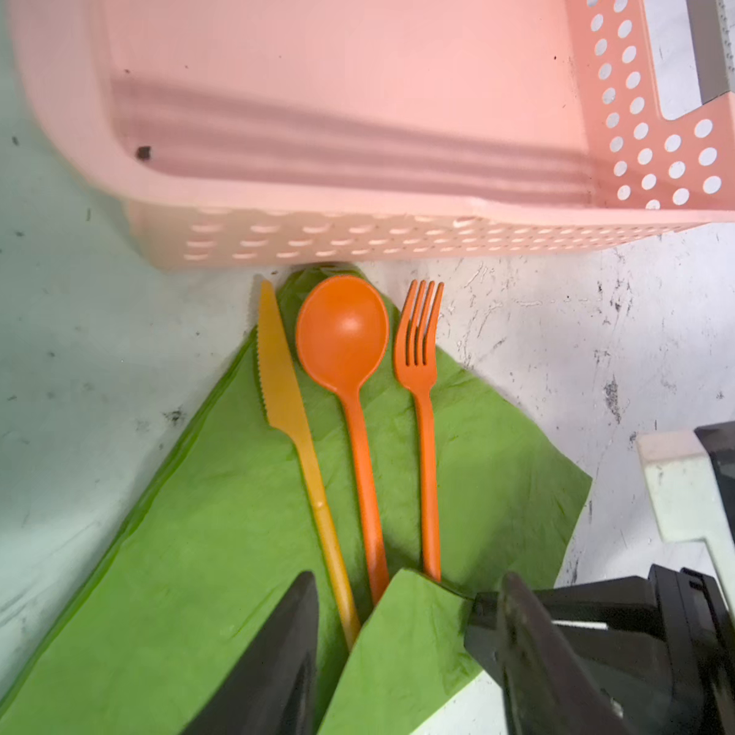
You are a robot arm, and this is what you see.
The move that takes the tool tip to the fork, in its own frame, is 1 cm to the right, 2 cm up and 12 cm forward.
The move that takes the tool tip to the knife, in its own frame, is 5 cm to the left, 2 cm up and 9 cm forward.
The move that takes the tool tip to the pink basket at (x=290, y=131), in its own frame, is 5 cm to the left, 9 cm up and 14 cm forward.
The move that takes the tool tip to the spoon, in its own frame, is 3 cm to the left, 2 cm up and 10 cm forward.
